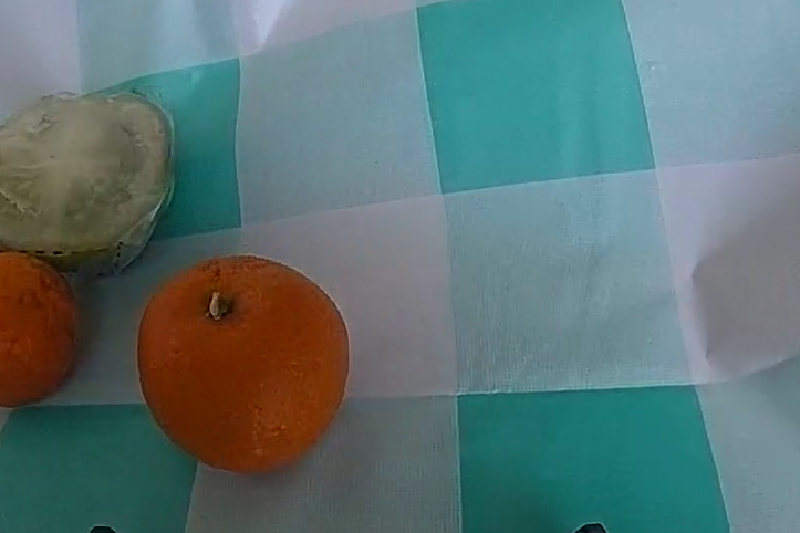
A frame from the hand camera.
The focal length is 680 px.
**Question:** If I tell you to grab whichever is farther left in the image, which do you take, the orange at x=241, y=351 or the plastic-wrapped yellowish cut fruit at x=69, y=180?
**Answer:** The plastic-wrapped yellowish cut fruit

**Question:** If the box drawn around the plastic-wrapped yellowish cut fruit at x=69, y=180 is expanded until it covers the orange at x=241, y=351 too, which vertical edge of the box stays where it was, the right or left one?
**Answer:** Left

**Question:** Suppose the image is mirrored top-to-bottom; is the orange at x=241, y=351 then positioned higher in it than the plastic-wrapped yellowish cut fruit at x=69, y=180?
**Answer:** Yes

**Question:** Looking at this photo directly, which side of the picture is the teal checked cloth at x=733, y=121 on, left or right?
**Answer:** Right

**Question:** If a loop walks image rows from top to bottom, which of the plastic-wrapped yellowish cut fruit at x=69, y=180 or the orange at x=241, y=351 does it hit last?
**Answer:** The orange

